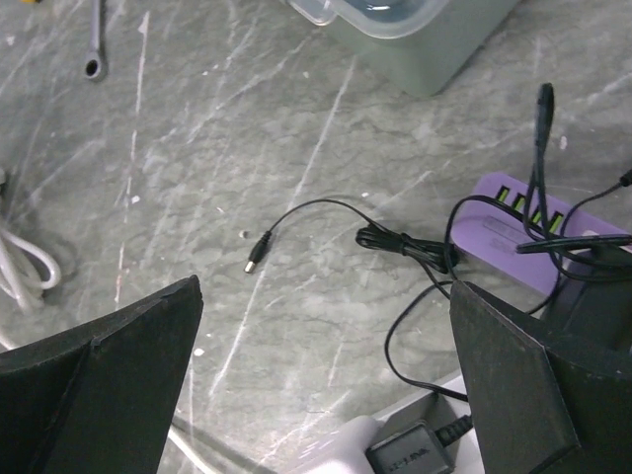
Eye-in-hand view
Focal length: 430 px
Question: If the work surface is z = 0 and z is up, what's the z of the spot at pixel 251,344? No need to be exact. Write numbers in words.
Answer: zero millimetres

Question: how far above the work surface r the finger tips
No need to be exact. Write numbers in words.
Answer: one hundred forty-one millimetres

